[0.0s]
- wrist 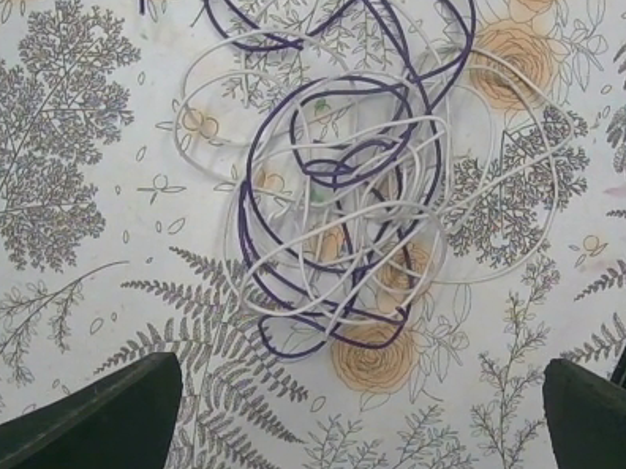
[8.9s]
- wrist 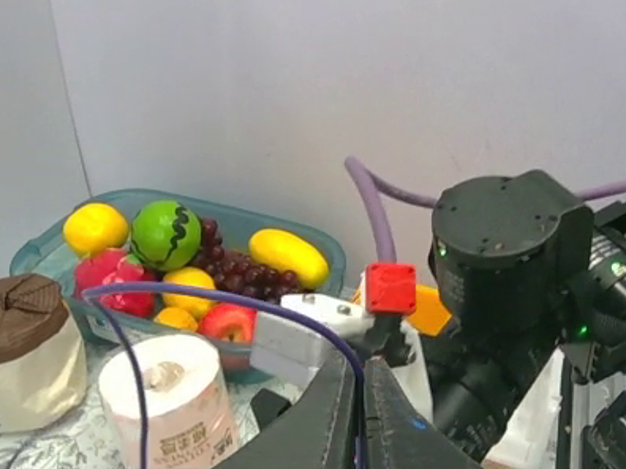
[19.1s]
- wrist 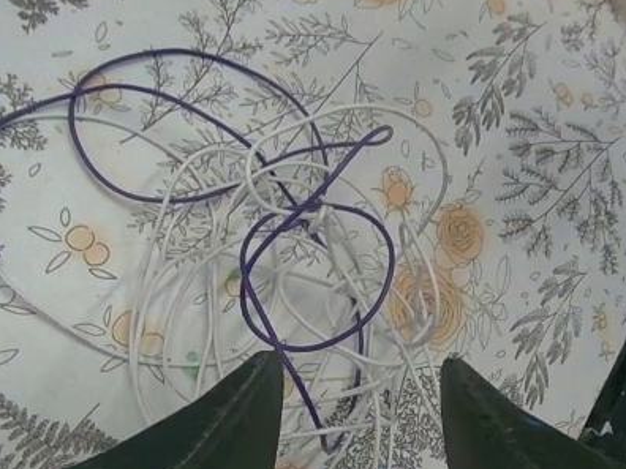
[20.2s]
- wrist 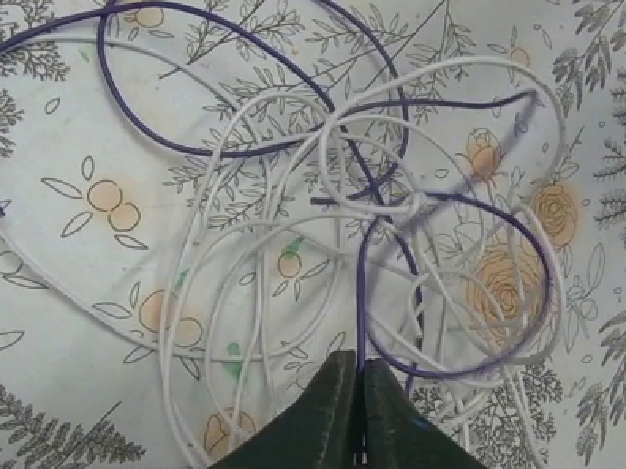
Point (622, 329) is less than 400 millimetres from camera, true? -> Yes
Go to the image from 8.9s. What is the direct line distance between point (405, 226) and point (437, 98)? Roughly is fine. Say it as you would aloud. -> One hundred seventy-seven millimetres
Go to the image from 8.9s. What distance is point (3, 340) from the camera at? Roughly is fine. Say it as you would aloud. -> Five hundred seventy-nine millimetres
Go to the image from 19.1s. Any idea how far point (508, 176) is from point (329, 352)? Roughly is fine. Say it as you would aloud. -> One hundred thirty-nine millimetres
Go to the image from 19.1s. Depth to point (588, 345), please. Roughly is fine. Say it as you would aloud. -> Three hundred eleven millimetres
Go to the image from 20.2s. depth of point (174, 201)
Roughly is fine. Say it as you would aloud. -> One hundred ninety-three millimetres
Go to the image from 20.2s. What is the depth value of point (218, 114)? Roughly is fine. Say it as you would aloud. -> Two hundred three millimetres
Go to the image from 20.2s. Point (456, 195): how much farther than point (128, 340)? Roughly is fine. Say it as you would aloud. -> Fifty millimetres
